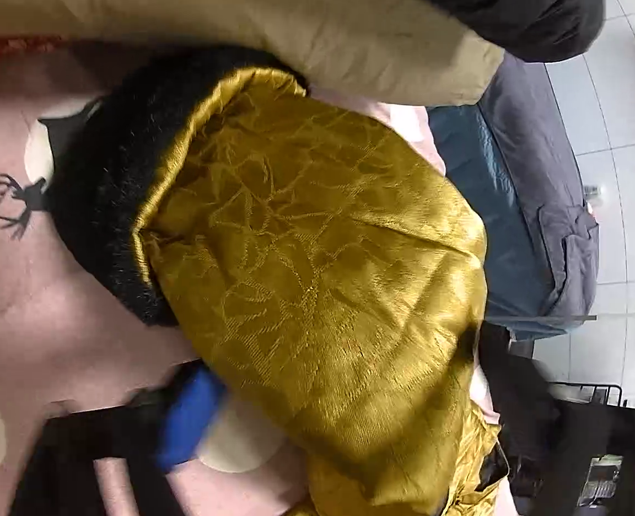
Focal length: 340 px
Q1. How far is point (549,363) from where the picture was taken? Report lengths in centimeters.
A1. That's 131.1 centimeters.

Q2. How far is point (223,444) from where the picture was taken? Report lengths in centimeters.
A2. That's 21.0 centimeters.

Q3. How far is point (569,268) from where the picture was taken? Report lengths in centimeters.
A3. That's 70.9 centimeters.

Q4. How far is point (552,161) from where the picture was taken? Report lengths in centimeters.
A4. That's 77.0 centimeters.

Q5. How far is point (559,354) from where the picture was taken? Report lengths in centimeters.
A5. That's 127.3 centimeters.

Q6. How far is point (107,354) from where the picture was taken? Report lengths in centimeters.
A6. That's 17.0 centimeters.

